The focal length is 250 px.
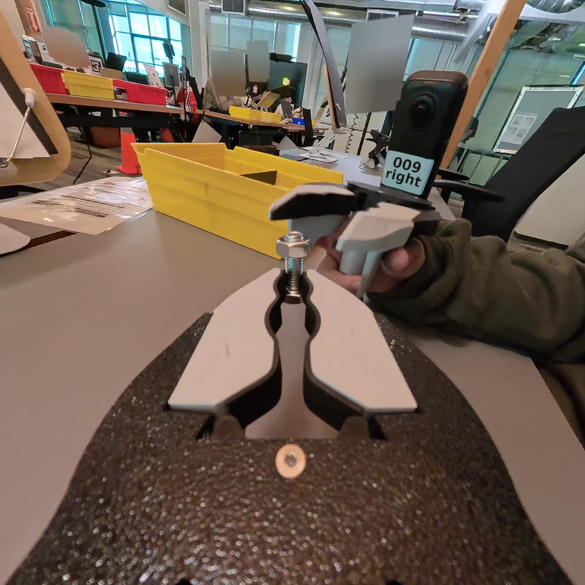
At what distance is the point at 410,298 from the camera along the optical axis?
0.262 meters

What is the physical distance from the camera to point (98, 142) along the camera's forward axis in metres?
3.711

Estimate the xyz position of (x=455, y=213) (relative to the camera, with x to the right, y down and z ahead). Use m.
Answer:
(2.273, -1.108, 3.425)

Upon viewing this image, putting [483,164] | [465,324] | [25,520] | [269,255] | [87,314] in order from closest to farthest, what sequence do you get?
[25,520]
[87,314]
[465,324]
[269,255]
[483,164]

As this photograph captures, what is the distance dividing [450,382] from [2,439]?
23.3cm

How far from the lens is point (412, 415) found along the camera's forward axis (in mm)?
61

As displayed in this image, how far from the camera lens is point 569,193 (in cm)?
294.6

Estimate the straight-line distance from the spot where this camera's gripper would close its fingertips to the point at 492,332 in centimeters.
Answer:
27.0

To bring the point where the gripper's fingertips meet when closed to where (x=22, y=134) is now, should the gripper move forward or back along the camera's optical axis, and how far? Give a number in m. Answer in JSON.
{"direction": "forward", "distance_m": 0.090}

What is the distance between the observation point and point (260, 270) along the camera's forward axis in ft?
1.092

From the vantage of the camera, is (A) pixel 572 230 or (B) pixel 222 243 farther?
(A) pixel 572 230

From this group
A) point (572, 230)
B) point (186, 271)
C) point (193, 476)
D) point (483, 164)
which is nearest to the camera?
point (193, 476)

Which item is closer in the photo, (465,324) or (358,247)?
(358,247)

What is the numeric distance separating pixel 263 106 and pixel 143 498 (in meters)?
4.086

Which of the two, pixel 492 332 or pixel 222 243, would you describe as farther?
pixel 222 243

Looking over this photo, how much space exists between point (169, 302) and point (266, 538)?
252 mm

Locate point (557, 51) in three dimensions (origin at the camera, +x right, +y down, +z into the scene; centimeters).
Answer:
(435.4, -395.3, 403.3)

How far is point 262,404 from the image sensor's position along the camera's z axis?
0.234 feet

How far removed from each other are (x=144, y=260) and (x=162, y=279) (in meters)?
0.051

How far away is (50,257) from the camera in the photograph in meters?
0.287

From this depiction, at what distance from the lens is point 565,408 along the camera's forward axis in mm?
231

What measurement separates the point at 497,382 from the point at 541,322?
0.089 meters

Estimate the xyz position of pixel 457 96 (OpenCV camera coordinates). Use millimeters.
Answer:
(115, -136, 170)

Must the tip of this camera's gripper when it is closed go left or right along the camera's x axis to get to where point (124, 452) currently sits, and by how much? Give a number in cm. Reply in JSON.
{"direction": "left", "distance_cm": 3.6}

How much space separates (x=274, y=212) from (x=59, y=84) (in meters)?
1.937

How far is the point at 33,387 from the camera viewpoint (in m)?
0.169

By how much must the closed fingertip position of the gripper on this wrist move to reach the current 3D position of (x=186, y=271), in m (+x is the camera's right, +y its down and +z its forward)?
(-0.133, -0.016, 0.164)
